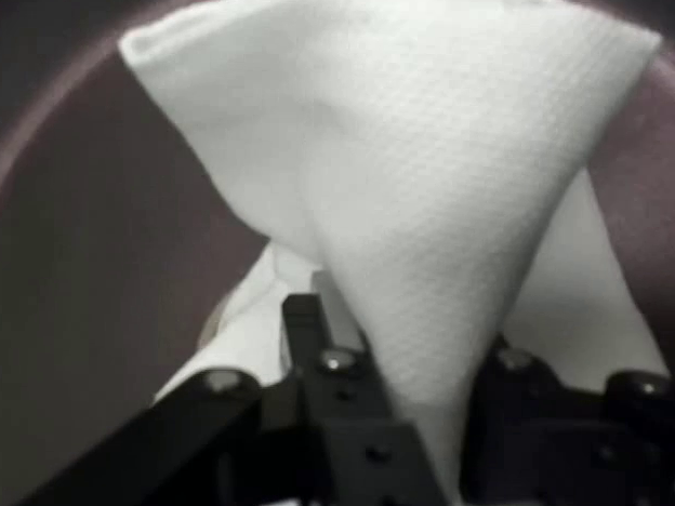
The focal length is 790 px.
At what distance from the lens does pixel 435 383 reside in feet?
0.445

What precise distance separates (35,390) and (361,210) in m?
0.139

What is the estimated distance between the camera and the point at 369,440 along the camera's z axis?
104 millimetres

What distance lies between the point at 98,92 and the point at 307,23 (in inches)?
4.70

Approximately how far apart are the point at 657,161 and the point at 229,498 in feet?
0.448

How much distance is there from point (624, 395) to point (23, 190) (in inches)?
6.90

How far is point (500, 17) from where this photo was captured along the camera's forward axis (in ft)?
0.401

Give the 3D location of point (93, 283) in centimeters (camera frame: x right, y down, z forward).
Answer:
(-7.1, 0.9, 22.4)

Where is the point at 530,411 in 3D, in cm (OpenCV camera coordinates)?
(2.7, 2.3, 12.0)

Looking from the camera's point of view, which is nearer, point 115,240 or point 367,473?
point 367,473

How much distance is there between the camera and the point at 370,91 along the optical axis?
0.417 ft

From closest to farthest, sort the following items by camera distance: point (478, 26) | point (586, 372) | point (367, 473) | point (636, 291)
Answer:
point (367, 473)
point (478, 26)
point (586, 372)
point (636, 291)

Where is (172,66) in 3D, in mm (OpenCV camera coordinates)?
(-29, -33, 137)

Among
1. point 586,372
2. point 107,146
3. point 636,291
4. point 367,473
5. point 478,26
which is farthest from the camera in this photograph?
point 107,146

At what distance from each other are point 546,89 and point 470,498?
67mm

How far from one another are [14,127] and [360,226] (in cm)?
14.0

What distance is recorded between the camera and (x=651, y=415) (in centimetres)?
12.4

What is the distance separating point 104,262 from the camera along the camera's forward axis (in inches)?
8.82

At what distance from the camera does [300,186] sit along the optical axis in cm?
14.5

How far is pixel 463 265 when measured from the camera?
0.129 metres

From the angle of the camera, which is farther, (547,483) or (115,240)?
(115,240)

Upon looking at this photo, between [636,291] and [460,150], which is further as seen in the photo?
[636,291]

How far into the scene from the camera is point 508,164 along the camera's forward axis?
12.3cm
